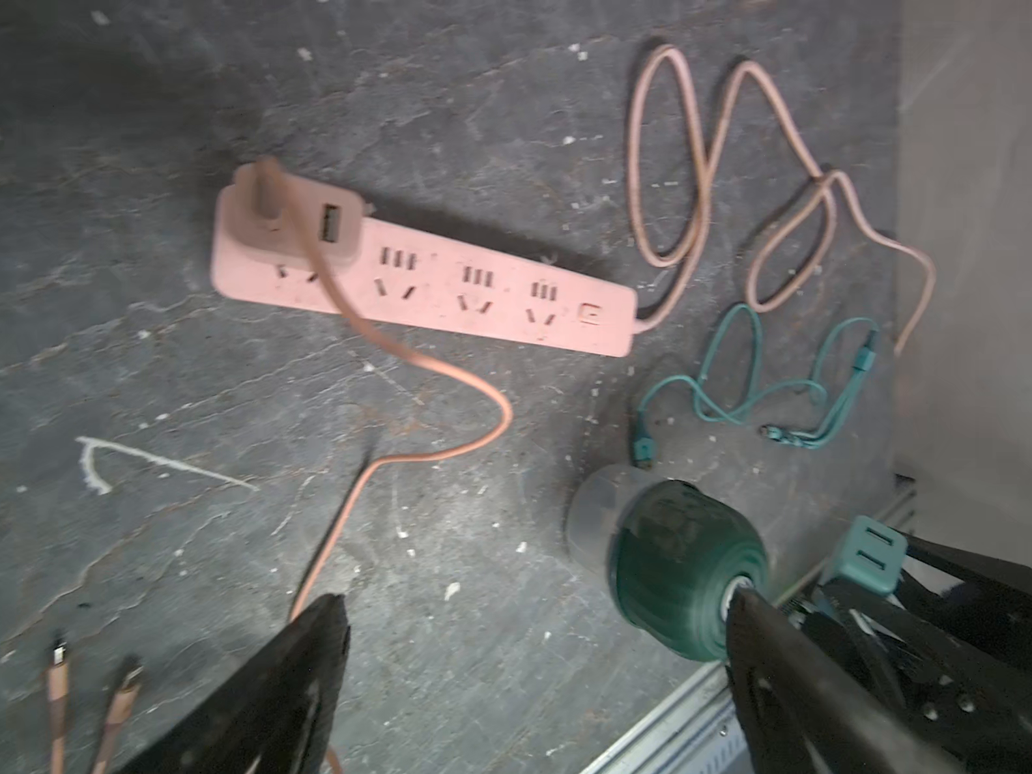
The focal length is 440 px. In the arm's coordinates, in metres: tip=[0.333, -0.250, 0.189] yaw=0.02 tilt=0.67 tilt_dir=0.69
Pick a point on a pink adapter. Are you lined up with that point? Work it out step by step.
Pink adapter: at (290, 215)
Spot straight below the gripper: (372, 451)
Offset right in the picture ~ -0.039 m
Offset up in the picture ~ 0.097 m
Picture right, in the arm's axes = (cos(yaw), sin(yaw)) = (cos(0.02), sin(0.02)) = (1.000, 0.020)
Picture up, in the arm's axes = (-sin(yaw), cos(yaw)) = (-0.020, 1.000)
Move = offset right * picture right + offset up * picture up = -0.039 * (1.000, 0.020) + 0.097 * (-0.020, 1.000) = (-0.041, 0.096) m
New position = tip + move = (0.333, -0.250) + (-0.041, 0.096) = (0.292, -0.154) m
Length of the move = sqrt((-0.041)**2 + 0.096**2) = 0.104 m
Lined up (within 0.02 m)? 0.104 >= 0.02, so no
